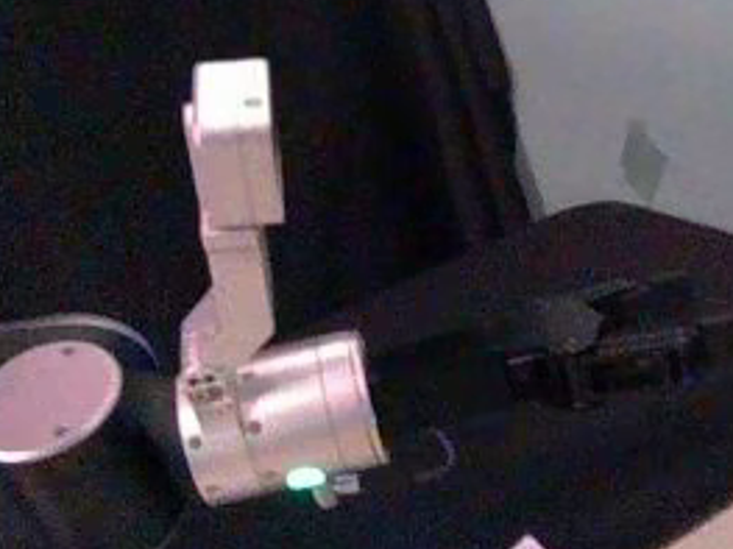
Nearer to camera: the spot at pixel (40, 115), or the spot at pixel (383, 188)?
The spot at pixel (40, 115).

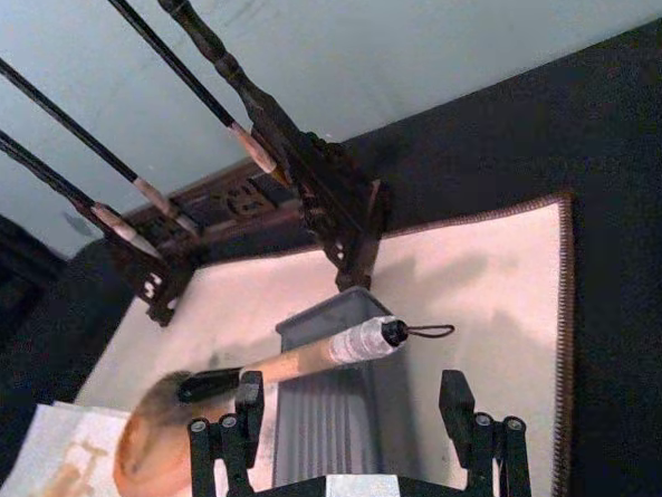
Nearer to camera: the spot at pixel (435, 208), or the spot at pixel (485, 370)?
The spot at pixel (485, 370).

